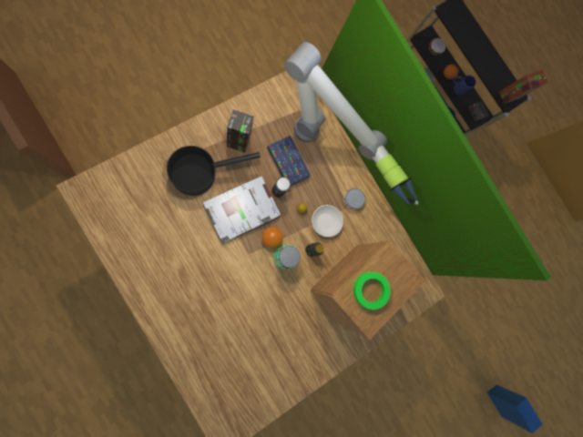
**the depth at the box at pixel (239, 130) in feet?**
I'd estimate 4.2ft.

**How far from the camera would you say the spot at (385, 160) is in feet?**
Maybe 4.8ft.

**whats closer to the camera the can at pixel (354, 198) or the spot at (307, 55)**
The spot at (307, 55) is in front.

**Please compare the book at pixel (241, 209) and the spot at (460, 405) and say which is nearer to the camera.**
It's the book at pixel (241, 209).

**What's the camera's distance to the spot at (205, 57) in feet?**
It's 7.9ft away.

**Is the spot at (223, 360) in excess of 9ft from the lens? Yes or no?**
No

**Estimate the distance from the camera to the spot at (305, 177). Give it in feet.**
5.0ft or so.

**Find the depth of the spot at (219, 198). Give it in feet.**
The camera is 4.7ft from the spot at (219, 198).

